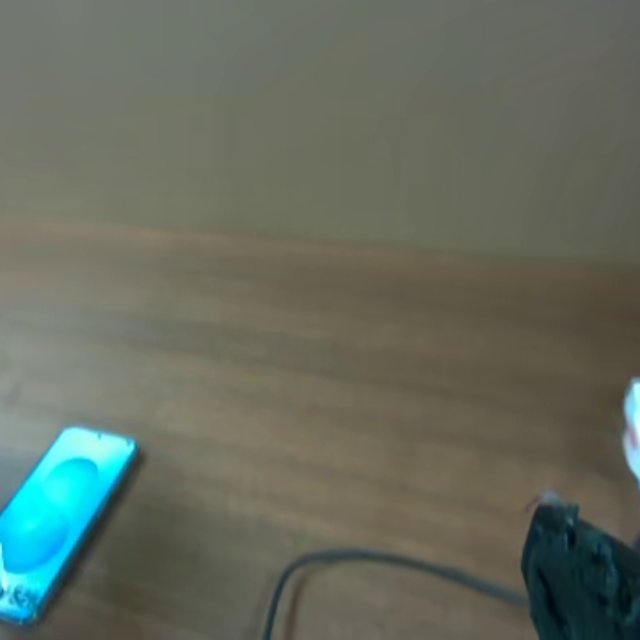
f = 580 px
The lateral shift required before the jaws line up with the phone is 14.5 cm left.
In the pointing direction, the distance still to close between the jaws and the phone is 20.5 cm.
To be aimed dead at the phone, I should move in my camera view down.
